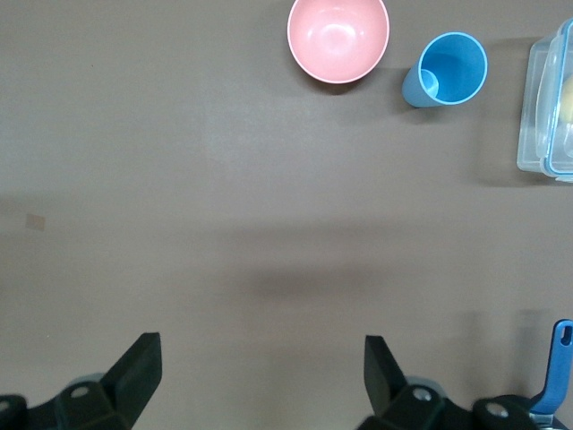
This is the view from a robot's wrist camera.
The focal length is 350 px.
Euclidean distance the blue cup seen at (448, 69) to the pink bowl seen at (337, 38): 0.160 m
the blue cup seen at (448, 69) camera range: 0.476 m
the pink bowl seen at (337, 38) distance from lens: 0.494 m
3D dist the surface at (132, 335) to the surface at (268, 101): 0.440 m
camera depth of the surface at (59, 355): 0.581 m
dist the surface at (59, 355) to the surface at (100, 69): 0.473 m
